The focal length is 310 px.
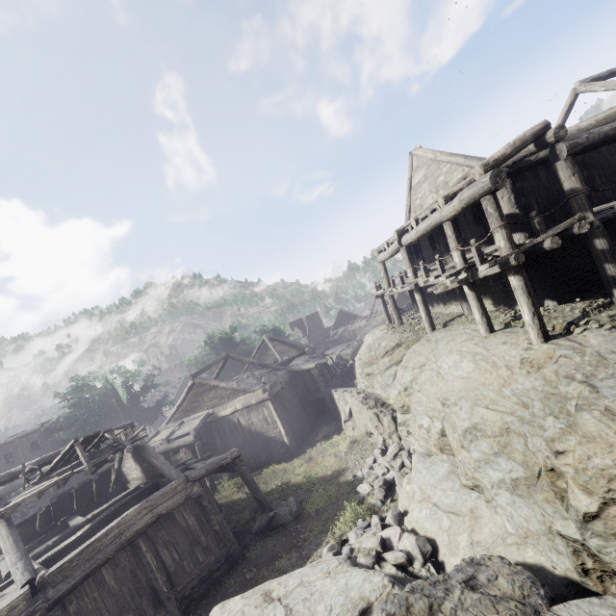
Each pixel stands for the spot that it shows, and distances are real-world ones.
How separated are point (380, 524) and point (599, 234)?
10381 millimetres

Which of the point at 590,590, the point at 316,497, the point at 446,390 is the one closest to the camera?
the point at 590,590

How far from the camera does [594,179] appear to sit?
35.6 feet

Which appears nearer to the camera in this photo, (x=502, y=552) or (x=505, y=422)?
(x=502, y=552)

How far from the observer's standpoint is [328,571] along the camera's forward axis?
7.98 meters

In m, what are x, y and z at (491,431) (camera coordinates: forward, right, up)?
(8.23, 4.90, -3.30)

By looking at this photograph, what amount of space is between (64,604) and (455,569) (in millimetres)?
10546

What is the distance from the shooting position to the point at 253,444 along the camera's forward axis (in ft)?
68.9

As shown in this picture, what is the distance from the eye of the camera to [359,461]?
15.8m

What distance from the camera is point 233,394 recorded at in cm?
2141

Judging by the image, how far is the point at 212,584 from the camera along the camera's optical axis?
35.5ft

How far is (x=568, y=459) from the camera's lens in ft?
17.1

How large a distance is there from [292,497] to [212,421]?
10.0m

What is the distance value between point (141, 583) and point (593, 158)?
20.9 m

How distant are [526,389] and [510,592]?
4.62m

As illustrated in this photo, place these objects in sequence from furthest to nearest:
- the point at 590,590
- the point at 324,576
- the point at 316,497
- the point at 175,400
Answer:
the point at 175,400 > the point at 316,497 > the point at 324,576 > the point at 590,590

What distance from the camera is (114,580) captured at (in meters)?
9.43

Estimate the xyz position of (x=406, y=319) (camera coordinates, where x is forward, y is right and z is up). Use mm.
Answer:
(21484, 6882, -772)

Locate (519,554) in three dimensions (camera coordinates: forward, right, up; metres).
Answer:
(6.56, 4.50, -5.26)

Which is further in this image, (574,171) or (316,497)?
(316,497)

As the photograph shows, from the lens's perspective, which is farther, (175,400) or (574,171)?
(175,400)

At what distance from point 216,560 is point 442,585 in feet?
30.7

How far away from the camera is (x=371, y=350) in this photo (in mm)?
18406
